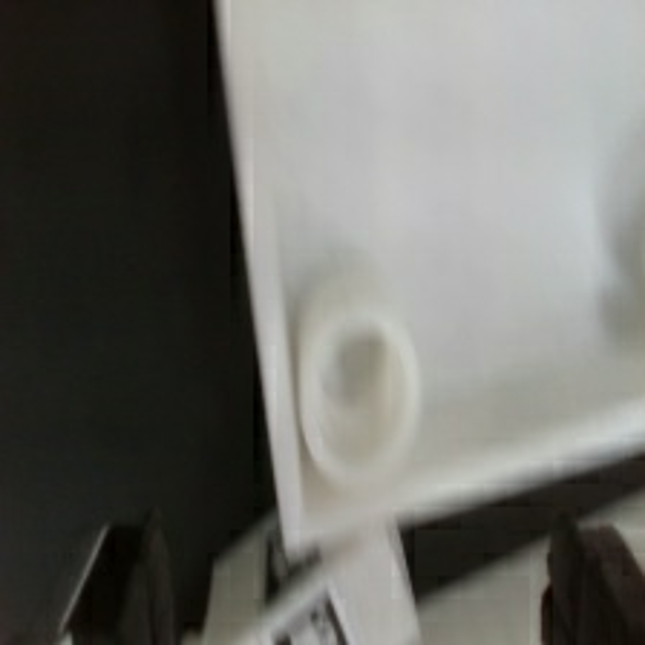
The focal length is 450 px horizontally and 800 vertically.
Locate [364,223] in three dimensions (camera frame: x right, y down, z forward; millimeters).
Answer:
(12, -17, 143)

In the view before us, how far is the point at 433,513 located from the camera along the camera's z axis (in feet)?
0.57

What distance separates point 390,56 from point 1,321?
0.13 metres

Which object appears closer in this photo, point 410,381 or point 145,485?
point 410,381

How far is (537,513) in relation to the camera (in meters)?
0.18

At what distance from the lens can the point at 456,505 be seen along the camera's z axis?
173mm

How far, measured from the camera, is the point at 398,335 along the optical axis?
12.4 cm

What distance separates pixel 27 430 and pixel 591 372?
0.19 meters

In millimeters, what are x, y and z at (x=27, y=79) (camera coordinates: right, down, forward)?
(-84, -37, 127)

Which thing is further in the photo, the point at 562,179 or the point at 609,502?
the point at 609,502

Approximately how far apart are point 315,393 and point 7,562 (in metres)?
0.12

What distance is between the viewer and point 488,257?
0.490 ft

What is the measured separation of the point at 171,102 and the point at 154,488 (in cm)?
7.5

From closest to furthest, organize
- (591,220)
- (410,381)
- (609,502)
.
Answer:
(410,381) → (591,220) → (609,502)

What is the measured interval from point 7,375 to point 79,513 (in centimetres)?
3.5

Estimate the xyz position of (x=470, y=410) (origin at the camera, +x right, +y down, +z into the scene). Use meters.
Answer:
(0.048, 0.017, 0.151)

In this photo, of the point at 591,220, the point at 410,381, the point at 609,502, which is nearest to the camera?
the point at 410,381

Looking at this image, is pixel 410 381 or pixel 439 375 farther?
pixel 439 375

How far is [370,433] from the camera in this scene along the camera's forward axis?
139 mm

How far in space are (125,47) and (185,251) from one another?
0.04 metres

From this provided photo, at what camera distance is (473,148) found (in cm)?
14.1

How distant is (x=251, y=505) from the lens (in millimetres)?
164

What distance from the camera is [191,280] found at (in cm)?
14.4
